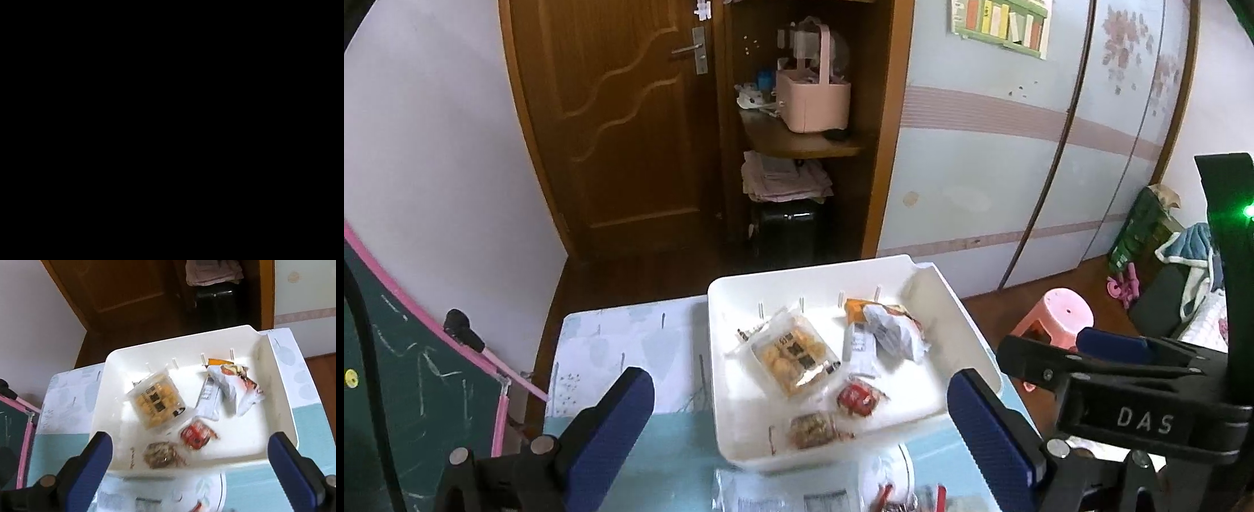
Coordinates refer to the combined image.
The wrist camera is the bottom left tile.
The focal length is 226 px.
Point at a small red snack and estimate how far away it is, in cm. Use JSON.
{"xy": [196, 434], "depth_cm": 36.4}
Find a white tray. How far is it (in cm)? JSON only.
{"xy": [281, 399], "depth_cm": 32.4}
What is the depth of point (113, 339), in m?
1.666
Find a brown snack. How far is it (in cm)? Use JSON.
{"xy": [162, 455], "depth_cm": 35.5}
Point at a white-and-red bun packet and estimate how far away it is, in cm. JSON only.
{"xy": [237, 390], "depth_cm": 35.7}
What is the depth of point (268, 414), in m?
0.379
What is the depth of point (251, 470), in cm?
33.3
